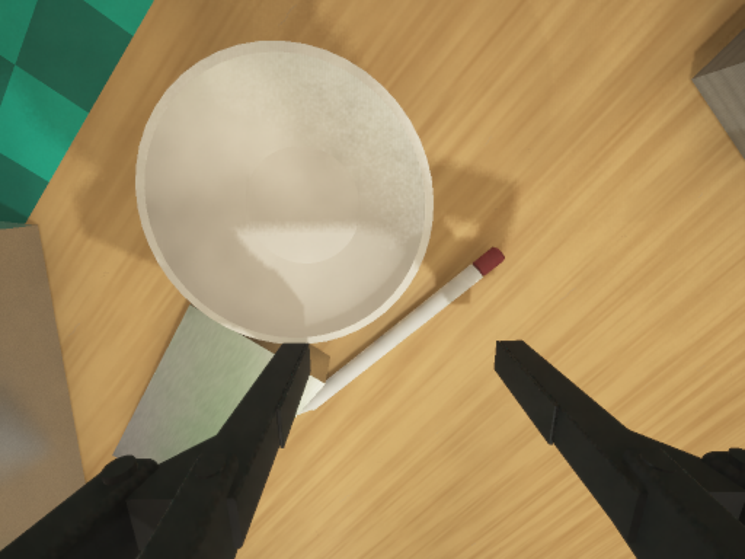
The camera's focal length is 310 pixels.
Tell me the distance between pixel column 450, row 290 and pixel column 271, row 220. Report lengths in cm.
7.8 cm
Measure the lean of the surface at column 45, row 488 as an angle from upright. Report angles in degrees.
0°
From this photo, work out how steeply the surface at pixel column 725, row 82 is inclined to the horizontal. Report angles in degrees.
90°
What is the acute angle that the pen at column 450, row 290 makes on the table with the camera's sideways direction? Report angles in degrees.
41°
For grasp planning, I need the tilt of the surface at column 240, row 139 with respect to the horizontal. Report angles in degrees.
40°
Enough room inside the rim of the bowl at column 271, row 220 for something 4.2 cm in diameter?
yes
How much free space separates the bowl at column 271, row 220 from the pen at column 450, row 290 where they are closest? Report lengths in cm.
2.5 cm
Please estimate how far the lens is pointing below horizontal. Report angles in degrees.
73°
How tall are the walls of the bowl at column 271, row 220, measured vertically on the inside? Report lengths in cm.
2.6 cm
